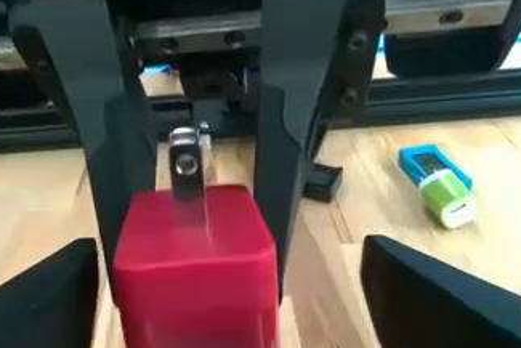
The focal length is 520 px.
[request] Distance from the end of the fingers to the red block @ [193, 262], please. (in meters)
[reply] My estimate: 0.030 meters.
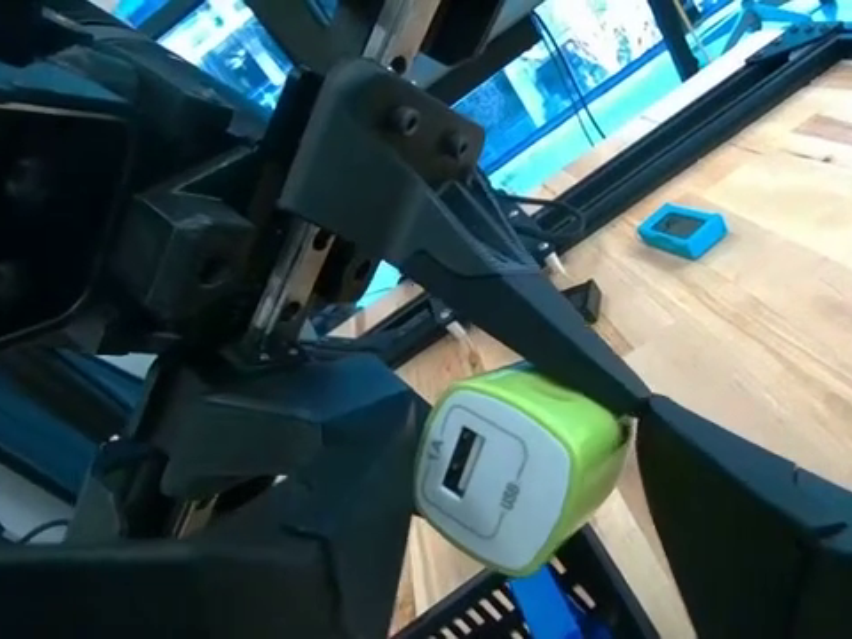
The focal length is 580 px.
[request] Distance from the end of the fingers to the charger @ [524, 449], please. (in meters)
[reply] My estimate: 0.023 meters.
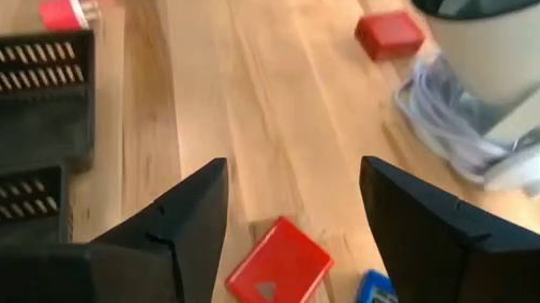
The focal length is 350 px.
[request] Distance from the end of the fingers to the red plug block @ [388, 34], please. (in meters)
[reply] My estimate: 0.278 meters.
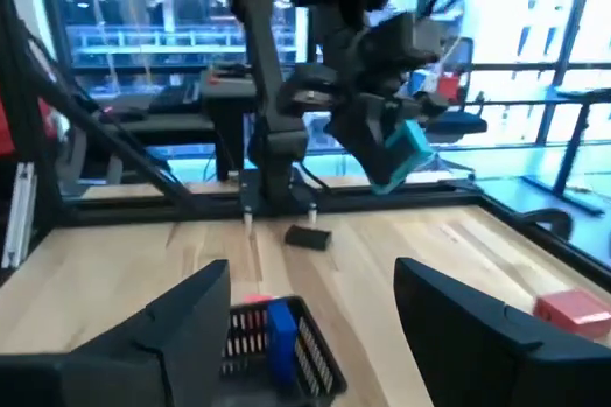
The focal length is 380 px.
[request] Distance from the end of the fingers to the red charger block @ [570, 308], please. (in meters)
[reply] My estimate: 0.393 meters.
